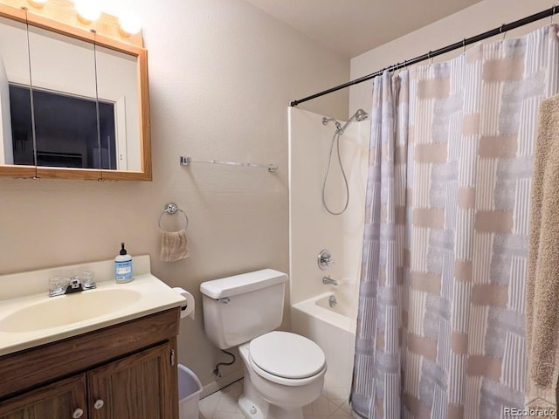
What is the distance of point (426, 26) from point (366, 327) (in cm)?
214

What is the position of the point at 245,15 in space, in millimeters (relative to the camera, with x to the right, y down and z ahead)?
(-217, -1254, 1812)

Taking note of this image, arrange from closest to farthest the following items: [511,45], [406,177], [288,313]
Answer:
[511,45] → [406,177] → [288,313]

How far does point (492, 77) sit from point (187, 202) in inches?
62.0

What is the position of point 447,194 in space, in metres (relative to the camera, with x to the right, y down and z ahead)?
(0.80, -0.07, 1.34)

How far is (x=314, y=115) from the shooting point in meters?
2.24

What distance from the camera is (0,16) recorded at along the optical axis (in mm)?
1069

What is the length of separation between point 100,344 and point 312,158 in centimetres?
178

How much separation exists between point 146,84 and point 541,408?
1.81 metres

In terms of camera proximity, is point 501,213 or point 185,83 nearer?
point 501,213

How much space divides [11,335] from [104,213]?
63 cm

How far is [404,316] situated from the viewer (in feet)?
5.01

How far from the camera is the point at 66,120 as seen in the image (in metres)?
1.22

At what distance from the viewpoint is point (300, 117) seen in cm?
213

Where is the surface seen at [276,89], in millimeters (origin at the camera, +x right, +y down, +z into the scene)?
(-22, -854, 1997)

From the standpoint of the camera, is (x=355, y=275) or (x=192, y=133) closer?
(x=192, y=133)

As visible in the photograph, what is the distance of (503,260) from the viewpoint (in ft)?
3.87

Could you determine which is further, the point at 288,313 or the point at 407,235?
the point at 288,313

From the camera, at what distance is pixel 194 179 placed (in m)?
1.64

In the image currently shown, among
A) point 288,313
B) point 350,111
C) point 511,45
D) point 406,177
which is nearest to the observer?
point 511,45

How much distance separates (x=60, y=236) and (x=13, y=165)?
13.4 inches

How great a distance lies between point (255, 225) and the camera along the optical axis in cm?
193

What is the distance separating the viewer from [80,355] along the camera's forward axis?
0.91 meters
